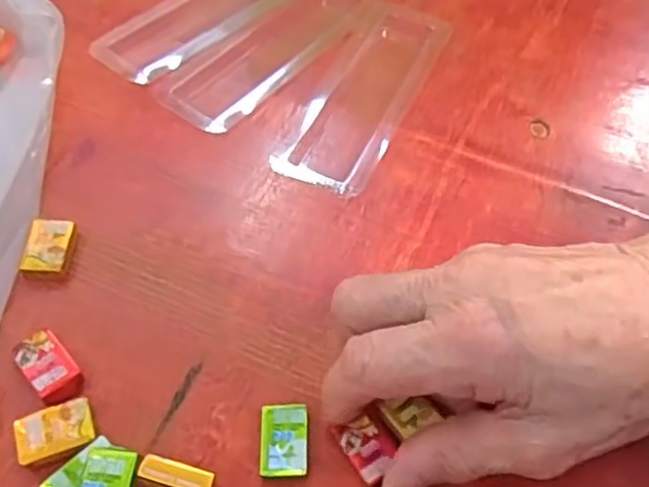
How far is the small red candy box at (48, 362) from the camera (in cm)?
25.4
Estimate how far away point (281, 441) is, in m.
0.24
